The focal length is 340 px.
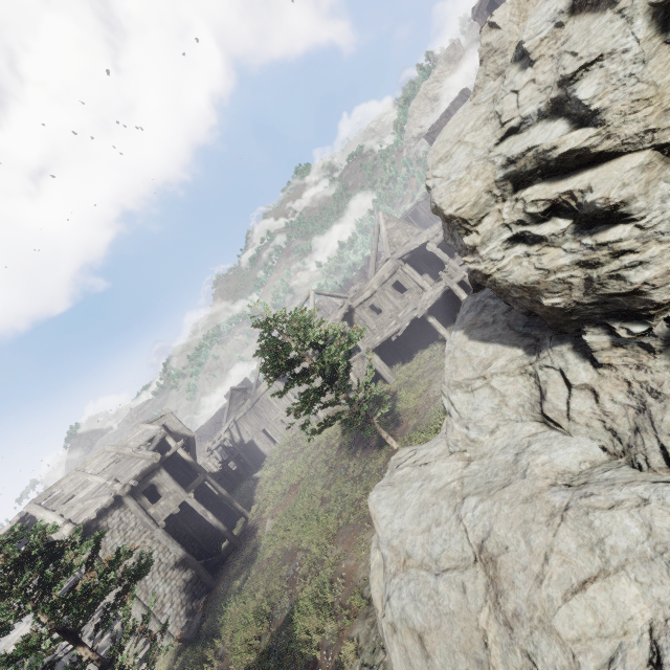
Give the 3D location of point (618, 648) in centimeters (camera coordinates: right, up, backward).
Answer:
(279, -309, -330)

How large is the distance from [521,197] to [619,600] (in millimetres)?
4860

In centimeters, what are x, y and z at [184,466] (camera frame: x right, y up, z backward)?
(-1129, -987, -2517)

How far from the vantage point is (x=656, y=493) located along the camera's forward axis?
355 cm

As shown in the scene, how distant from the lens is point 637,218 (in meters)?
3.66

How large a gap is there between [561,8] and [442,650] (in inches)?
342

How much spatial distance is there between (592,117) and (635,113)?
0.38m

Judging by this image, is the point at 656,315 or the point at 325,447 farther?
the point at 325,447

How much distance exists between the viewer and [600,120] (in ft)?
11.9

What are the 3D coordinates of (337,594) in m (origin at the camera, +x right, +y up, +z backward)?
(0.07, -7.28, -9.41)

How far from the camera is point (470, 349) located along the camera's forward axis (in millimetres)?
7594

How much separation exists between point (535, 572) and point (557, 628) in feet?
1.75

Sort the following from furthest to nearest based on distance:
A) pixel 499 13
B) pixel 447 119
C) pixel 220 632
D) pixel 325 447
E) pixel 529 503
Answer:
pixel 447 119 → pixel 325 447 → pixel 220 632 → pixel 499 13 → pixel 529 503

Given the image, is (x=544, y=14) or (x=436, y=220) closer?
(x=544, y=14)

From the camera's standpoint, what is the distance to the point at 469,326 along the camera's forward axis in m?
7.95

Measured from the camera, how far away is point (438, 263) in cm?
2348

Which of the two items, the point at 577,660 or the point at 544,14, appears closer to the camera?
the point at 577,660

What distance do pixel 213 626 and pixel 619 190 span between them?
1923cm

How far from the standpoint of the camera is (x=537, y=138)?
4.23 meters

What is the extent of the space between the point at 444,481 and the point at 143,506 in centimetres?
1886

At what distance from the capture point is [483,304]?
8070 mm

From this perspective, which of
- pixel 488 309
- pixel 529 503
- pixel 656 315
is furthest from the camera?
pixel 488 309

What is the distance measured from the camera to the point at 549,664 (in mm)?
3688
